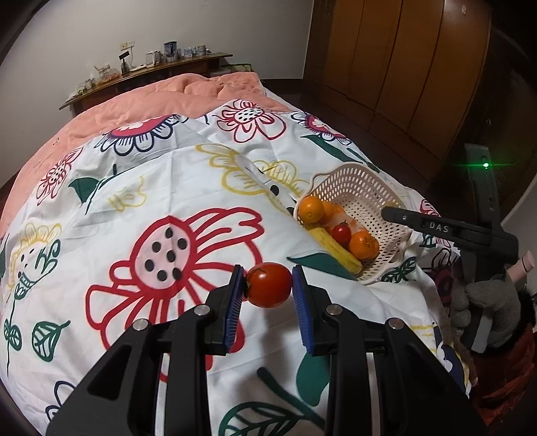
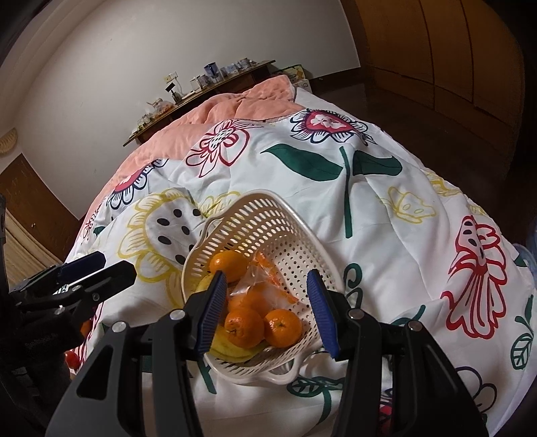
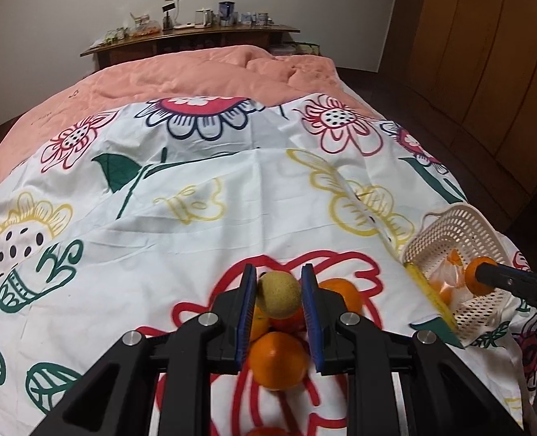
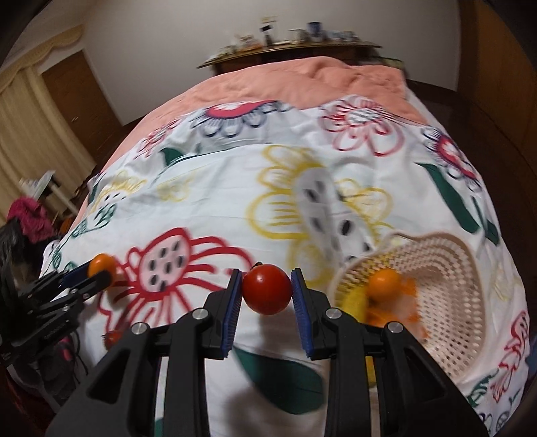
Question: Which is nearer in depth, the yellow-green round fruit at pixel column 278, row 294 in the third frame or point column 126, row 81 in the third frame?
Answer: The yellow-green round fruit at pixel column 278, row 294 in the third frame.

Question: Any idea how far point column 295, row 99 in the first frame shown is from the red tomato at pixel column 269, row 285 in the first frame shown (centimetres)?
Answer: 330.4 cm.

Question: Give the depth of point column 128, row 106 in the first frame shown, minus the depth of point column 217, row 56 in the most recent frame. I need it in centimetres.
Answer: -133.1 cm.

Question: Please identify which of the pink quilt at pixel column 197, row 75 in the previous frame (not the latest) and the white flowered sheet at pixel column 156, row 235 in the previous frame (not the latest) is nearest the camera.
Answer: The white flowered sheet.

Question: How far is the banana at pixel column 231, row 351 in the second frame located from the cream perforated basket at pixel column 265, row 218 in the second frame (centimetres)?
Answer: 14.9 cm.

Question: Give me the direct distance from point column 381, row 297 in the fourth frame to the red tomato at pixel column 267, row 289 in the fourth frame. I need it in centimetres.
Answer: 14.9 cm.

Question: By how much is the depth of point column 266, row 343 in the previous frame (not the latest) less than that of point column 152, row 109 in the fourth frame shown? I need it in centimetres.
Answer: 257.4 cm.

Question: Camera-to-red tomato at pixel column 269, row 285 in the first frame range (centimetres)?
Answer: 11.5 cm.

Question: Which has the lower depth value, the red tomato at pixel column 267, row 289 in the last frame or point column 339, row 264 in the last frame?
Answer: The red tomato at pixel column 267, row 289 in the last frame.

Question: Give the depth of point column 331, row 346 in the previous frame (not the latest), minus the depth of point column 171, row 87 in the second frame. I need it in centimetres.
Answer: -185.9 cm.

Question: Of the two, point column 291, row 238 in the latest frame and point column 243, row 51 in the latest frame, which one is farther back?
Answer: Point column 243, row 51 in the latest frame.

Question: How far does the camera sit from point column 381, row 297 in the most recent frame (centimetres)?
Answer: 18.5 cm.

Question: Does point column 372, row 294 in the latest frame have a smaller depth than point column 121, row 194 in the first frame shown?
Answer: Yes.

